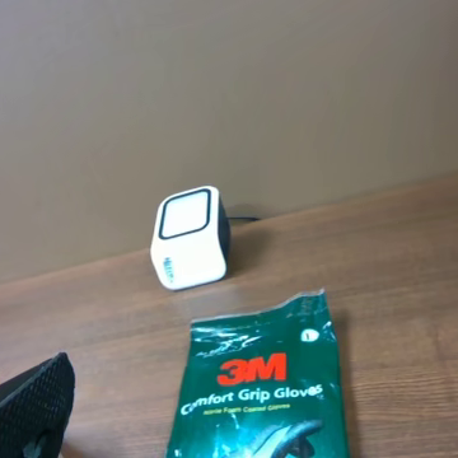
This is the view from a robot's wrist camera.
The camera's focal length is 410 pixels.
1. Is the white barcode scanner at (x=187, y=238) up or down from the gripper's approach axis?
For pointing at the white barcode scanner at (x=187, y=238), the required vertical shift in gripper coordinates is down.
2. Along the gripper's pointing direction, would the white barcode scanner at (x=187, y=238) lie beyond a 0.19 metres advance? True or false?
true
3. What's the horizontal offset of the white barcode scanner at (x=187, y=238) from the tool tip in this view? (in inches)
The lateral shift required before the jaws line up with the white barcode scanner at (x=187, y=238) is 4.2 inches left.
